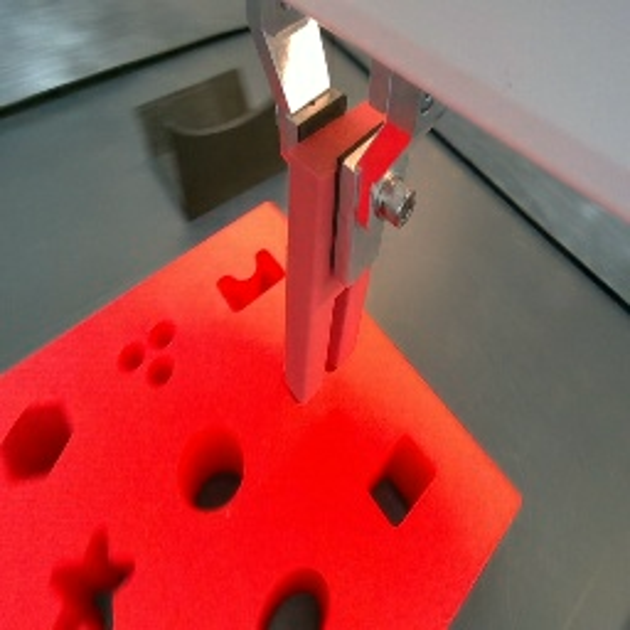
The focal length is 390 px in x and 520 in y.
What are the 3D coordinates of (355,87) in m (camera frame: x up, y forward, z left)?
(0.220, 0.488, -0.061)

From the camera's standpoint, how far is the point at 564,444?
275 mm

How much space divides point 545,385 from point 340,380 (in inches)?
6.97

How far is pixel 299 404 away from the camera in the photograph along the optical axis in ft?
0.734

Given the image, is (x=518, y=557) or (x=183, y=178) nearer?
(x=518, y=557)

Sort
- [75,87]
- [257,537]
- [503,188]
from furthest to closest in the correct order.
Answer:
[75,87]
[503,188]
[257,537]

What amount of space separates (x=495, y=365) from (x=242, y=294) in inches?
7.93

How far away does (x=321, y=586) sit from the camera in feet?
0.621

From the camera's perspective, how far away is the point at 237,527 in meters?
0.191

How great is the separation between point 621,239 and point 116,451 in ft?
1.376

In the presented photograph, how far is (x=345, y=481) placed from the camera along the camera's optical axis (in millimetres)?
205

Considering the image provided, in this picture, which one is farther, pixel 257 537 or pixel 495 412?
pixel 495 412

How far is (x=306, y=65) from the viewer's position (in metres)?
0.118

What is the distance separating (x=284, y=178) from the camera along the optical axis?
398 mm

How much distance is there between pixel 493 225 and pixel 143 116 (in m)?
0.357

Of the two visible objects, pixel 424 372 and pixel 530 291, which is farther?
pixel 530 291

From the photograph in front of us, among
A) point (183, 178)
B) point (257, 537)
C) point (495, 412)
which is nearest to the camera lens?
point (257, 537)

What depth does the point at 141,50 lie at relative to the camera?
474 millimetres

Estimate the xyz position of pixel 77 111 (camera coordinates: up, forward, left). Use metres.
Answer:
(0.175, 0.432, 0.261)

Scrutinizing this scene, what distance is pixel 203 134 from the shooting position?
0.322 meters

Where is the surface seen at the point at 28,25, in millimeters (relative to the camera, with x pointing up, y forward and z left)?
(241, 421, 307)

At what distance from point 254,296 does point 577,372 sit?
0.258 metres

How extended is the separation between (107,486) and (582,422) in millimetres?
320
